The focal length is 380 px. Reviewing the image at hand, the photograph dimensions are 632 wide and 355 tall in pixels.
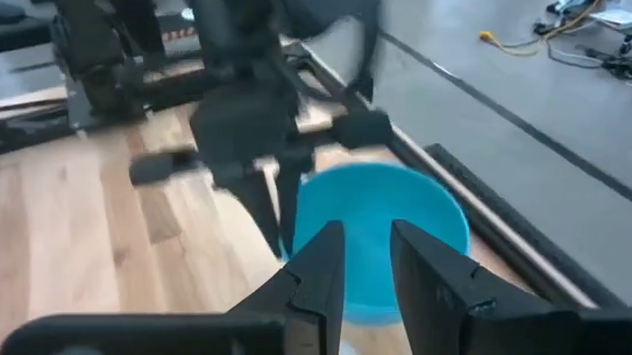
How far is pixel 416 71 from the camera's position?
2.445 metres

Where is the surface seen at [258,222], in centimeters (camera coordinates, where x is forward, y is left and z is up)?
(28.5, 4.2, -3.4)

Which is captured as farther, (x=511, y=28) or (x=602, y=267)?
(x=511, y=28)

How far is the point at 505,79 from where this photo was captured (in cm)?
233.4

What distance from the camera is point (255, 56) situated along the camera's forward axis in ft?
0.817

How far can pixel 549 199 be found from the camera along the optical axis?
1.631 meters

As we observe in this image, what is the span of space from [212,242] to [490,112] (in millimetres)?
2029

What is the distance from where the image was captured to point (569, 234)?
1496 mm

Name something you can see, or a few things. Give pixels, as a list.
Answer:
- cyan bowl (377, 236)

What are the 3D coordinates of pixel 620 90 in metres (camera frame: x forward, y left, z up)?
(2.221, -1.880, 0.538)

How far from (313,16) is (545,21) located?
346.7cm

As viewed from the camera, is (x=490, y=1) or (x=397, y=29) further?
(x=490, y=1)

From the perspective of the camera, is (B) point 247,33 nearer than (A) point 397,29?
Yes

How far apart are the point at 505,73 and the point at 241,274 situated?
2.473 m

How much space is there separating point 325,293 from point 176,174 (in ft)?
0.751

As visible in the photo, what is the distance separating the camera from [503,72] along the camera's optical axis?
2.392m

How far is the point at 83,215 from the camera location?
1.666 ft

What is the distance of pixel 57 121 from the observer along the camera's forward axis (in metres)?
0.624
